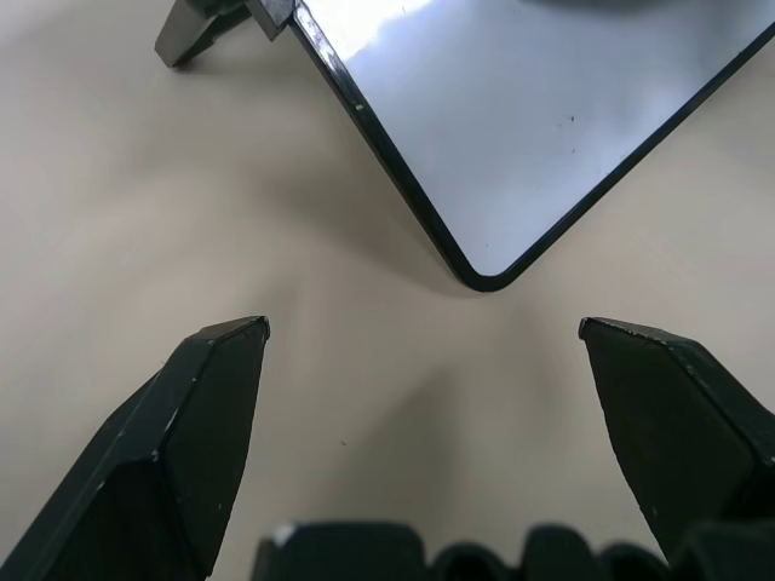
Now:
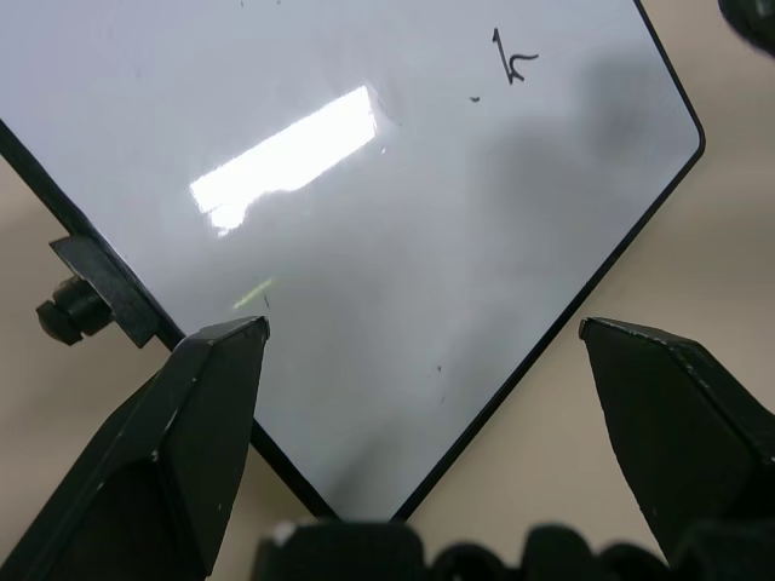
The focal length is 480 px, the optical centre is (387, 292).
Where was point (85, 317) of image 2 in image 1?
moved
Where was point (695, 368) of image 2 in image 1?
on the gripper
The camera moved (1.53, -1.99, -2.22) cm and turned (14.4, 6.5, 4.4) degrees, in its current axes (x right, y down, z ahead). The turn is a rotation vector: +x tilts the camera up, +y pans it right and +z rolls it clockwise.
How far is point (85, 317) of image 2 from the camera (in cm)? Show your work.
Same point in image 1: it moved, so can't triangulate
Depth by eye ≈ 10.6 cm
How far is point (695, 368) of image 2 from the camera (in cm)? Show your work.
Same point in image 1: it moves with the camera, so can't triangulate
Depth by eye ≈ 7.1 cm
